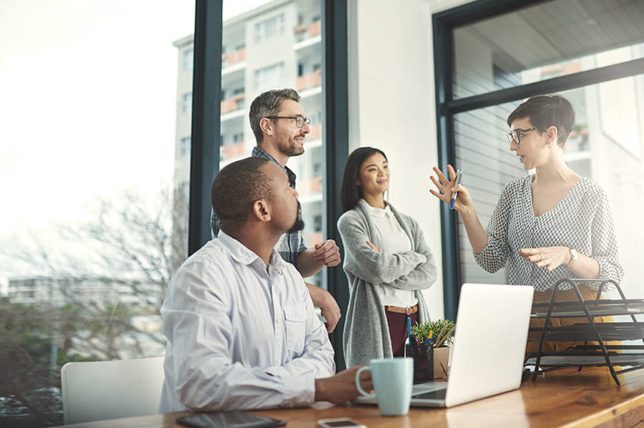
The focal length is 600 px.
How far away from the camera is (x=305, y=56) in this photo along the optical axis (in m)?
3.54

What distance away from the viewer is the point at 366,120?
369 cm

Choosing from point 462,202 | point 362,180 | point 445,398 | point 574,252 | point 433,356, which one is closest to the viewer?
point 445,398

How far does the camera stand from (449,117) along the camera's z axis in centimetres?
440

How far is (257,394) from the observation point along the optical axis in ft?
3.50

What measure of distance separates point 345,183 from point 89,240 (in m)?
1.29

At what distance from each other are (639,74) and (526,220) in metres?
2.27

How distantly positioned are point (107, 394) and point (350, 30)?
9.61 ft

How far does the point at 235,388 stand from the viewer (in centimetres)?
106

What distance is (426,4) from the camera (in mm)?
4488

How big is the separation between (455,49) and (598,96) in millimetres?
1141

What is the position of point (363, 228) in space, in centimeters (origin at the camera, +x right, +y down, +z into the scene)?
(20, 7, 285)

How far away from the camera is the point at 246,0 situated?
3.16 meters

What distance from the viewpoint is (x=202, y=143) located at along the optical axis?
2752 mm

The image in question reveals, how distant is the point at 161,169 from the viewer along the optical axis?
8.45 feet

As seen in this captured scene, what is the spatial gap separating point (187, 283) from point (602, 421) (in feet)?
2.61

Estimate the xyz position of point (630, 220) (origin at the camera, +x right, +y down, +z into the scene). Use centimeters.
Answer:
(187, 4, 362)

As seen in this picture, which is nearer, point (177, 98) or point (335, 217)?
point (177, 98)

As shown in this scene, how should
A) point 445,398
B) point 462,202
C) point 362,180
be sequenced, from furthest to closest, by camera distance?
point 362,180 > point 462,202 > point 445,398

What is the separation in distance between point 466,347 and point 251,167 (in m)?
0.69

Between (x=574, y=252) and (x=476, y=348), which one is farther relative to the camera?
(x=574, y=252)

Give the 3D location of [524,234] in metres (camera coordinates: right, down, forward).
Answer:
(0.67, 0.07, 1.99)

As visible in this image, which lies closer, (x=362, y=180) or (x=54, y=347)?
(x=54, y=347)
